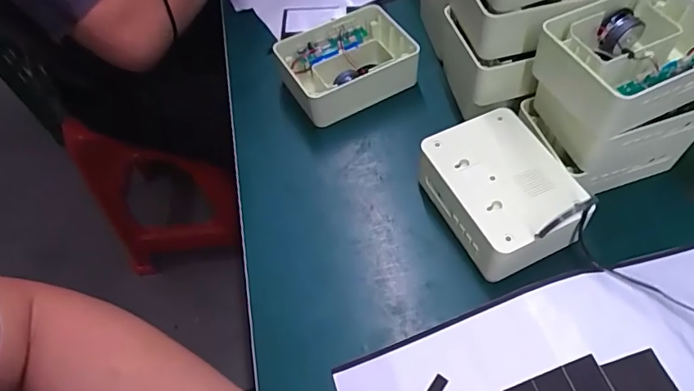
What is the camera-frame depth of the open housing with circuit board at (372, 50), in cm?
56.8
